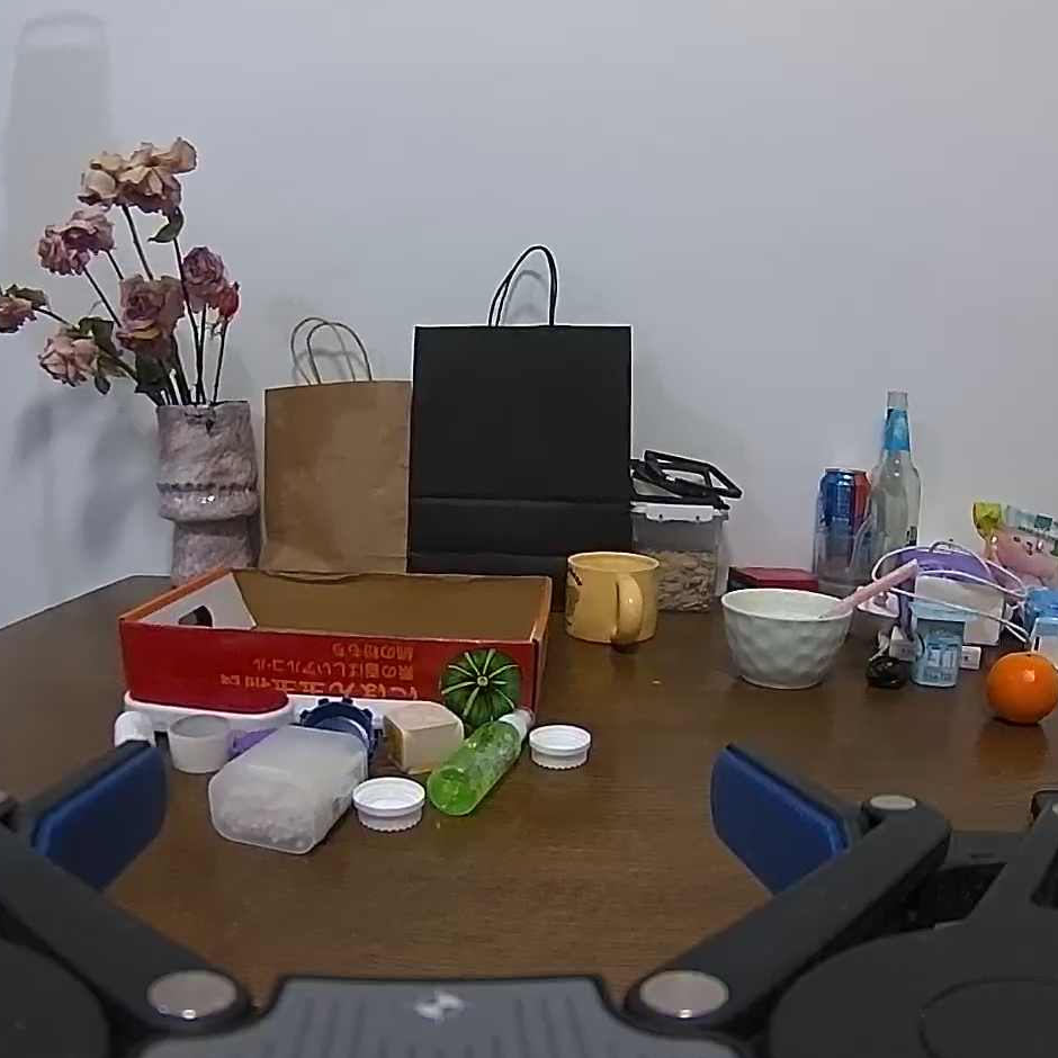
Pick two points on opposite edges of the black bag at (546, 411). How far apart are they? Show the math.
Real size ≈ 25.3 cm
Endpoints: (411, 411), (630, 411)
Size in the image = 630 - 411 = 219 px
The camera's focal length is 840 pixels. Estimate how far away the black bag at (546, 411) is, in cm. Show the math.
Distance from the camera = focal length * real size / size in the image = 840 * 25.3 / 219 = 97.0 cm
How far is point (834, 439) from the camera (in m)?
0.974
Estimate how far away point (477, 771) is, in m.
0.487
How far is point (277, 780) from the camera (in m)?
0.437
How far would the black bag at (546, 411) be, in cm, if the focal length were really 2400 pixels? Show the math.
Distance from the camera = focal length * real size / size in the image = 2400 * 25.3 / 219 = 277.3 cm
